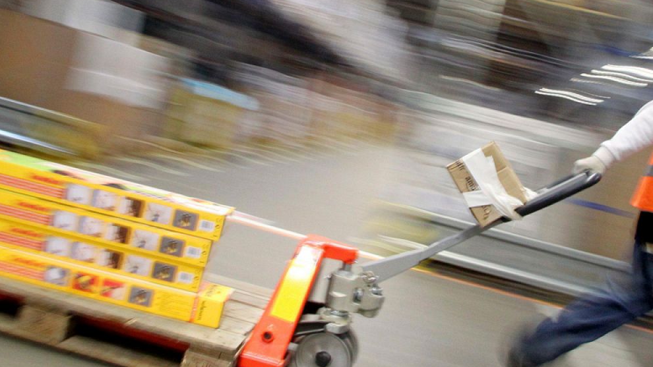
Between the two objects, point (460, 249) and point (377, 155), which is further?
point (377, 155)

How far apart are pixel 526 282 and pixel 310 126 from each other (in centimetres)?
1047

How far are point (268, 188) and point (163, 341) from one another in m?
5.62

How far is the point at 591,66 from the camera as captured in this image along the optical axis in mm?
5813

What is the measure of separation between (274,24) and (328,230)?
28.5ft

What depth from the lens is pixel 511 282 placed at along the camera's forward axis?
6028 mm

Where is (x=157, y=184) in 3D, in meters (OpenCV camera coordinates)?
(-1.60, 0.02, 7.42)

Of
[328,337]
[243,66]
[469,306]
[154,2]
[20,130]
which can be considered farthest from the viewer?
[243,66]

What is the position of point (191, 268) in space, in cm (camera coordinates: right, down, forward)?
(-56, 36, 323)

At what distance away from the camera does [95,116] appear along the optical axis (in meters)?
7.52

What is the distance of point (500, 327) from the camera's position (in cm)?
500

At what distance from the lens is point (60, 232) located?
327cm

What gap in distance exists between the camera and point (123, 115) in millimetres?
7791

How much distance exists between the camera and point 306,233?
268 inches

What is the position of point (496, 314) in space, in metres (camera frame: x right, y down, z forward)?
(1.20, 0.93, 5.27)

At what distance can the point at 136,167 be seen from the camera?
26.1 ft

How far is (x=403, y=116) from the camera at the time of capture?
7140 mm

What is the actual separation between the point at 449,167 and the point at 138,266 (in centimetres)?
136

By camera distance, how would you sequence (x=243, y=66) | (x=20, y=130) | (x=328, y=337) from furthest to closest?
(x=243, y=66), (x=20, y=130), (x=328, y=337)

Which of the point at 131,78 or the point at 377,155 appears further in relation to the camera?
the point at 377,155

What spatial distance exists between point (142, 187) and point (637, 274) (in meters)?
2.27

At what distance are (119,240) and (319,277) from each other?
2.81 ft

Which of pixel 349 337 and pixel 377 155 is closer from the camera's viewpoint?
pixel 349 337
